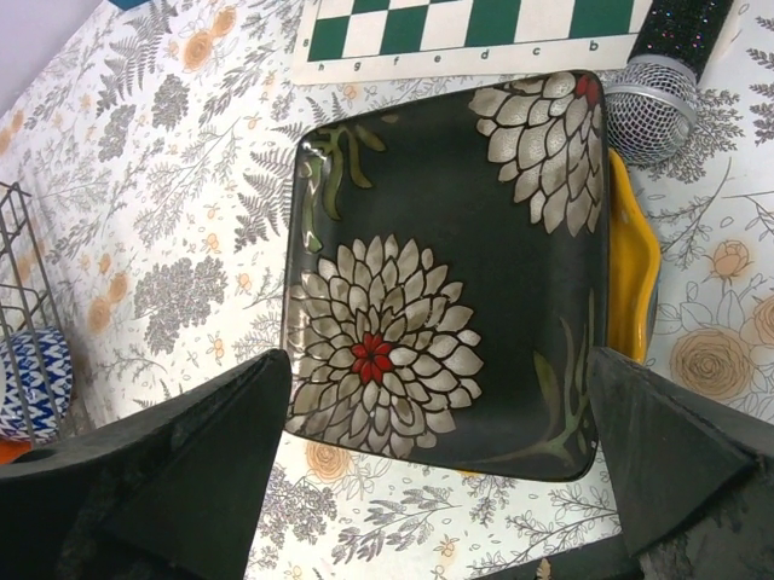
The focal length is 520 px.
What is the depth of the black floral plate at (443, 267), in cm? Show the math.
Actual span ≈ 19.3 cm
Edge pixels: (438, 466), (455, 93)
Span in the image = √((455 - 438)² + (466 - 93)²) = 373 px
Distance = focal length · actual span / span in the image = 520 · 19.3 / 373 = 26.9 cm
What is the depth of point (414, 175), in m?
0.301
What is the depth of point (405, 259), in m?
0.300
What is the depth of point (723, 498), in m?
0.078
